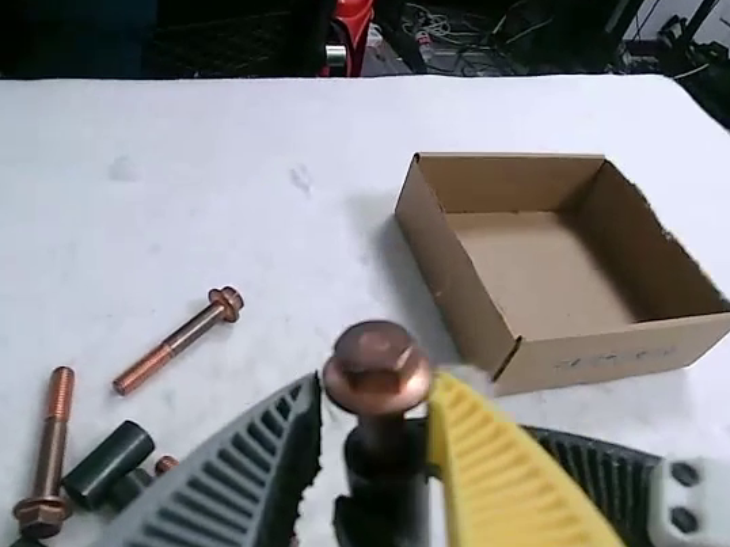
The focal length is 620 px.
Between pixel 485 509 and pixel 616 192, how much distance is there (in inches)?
13.68

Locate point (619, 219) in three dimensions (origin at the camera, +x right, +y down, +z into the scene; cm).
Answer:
(16.0, -3.4, 39.2)

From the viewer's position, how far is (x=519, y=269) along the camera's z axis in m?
0.366

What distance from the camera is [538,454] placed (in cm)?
10.1

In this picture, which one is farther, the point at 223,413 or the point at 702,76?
the point at 702,76

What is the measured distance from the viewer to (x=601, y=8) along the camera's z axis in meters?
1.773

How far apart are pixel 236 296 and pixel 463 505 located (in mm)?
214

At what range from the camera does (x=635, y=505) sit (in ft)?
0.396

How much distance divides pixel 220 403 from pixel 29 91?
0.224 m

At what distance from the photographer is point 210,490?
95 millimetres

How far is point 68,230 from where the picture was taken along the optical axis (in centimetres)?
30.2

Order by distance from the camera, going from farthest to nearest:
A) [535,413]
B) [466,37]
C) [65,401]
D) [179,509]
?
[466,37]
[535,413]
[65,401]
[179,509]

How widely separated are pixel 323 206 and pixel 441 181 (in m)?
0.072

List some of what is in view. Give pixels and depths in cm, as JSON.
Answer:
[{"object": "sleeve", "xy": [384, 477], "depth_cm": 12.1}, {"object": "bolt", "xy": [379, 368], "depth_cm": 11.6}]

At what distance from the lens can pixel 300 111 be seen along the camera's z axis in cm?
40.9

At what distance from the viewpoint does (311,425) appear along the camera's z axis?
0.121 m

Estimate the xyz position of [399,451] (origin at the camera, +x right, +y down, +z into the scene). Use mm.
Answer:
(7, 35, 122)

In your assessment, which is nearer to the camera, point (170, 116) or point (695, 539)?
point (695, 539)
